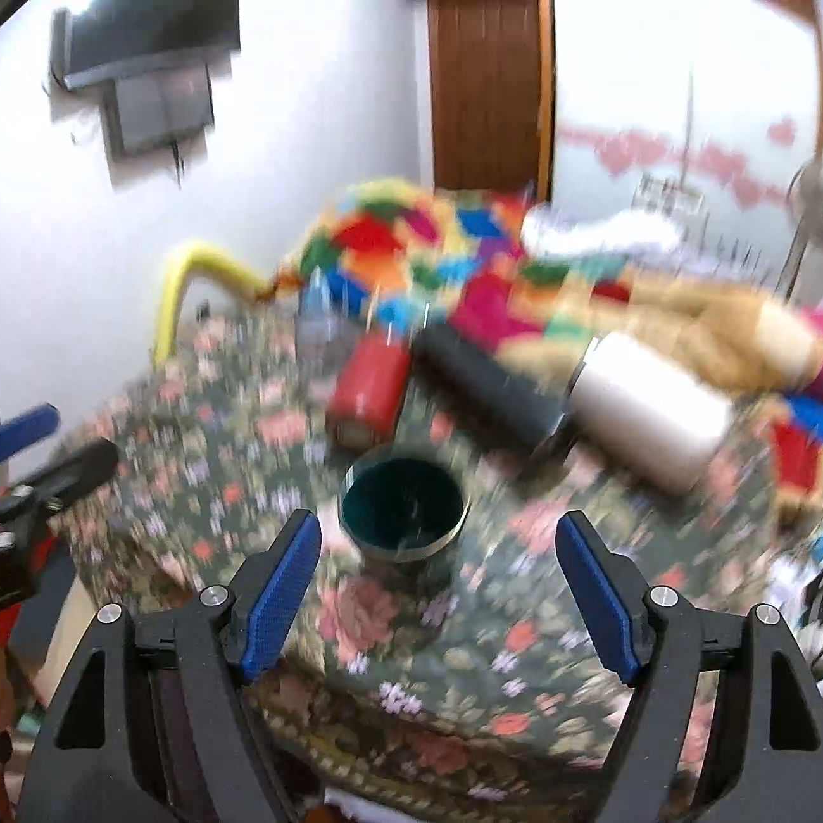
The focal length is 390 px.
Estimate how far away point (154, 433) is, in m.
0.442
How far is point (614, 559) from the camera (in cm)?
8.2
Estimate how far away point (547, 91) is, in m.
1.398
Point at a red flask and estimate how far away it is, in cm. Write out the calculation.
Location: (370, 395)
Endpoints: (335, 380), (403, 404)
Apparent size = √((403 − 335)² + (404 − 380)²) = 72 px
Actual size ≈ 6.5 cm
Depth = focal length × actual size / apparent size = 390 × 6.5 / 72 = 35.2 cm
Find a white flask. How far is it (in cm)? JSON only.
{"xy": [643, 412], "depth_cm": 27.8}
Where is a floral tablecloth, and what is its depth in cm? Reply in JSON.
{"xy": [509, 608], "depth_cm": 24.5}
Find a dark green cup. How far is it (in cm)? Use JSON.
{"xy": [405, 509], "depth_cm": 25.9}
